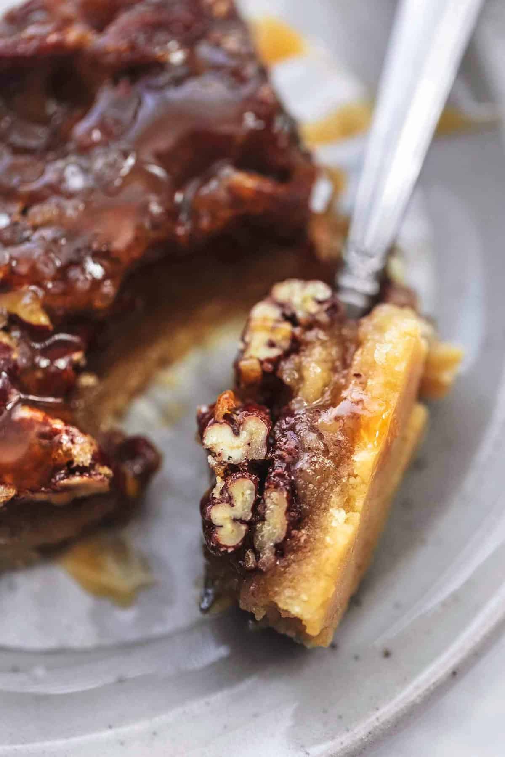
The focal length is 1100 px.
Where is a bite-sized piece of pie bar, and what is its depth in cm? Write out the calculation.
Pixel: (310, 452)
Endpoints: (271, 624), (335, 295)
Span in the image = √((335 - 271)² + (624 - 295)²) = 335 px
True span ≈ 4.3 cm
Distance = focal length · true span / span in the image = 1100 · 4.3 / 335 = 14.1 cm
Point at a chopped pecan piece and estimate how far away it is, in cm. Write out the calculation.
Pixel: (229, 511)
Endpoints: (216, 550), (241, 472)
Span in the image = √((241 - 216)² + (550 - 472)²) = 82 px
True span ≈ 1.0 cm
Distance = focal length · true span / span in the image = 1100 · 1.0 / 82 = 13.4 cm
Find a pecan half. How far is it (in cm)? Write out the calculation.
Pixel: (280, 327)
Endpoints: (237, 382), (320, 281)
Span in the image = √((320 - 237)² + (382 - 281)²) = 131 px
True span ≈ 1.8 cm
Distance = focal length · true span / span in the image = 1100 · 1.8 / 131 = 15.1 cm
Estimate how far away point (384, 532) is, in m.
0.160
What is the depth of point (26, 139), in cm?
16.6
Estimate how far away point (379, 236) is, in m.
0.174
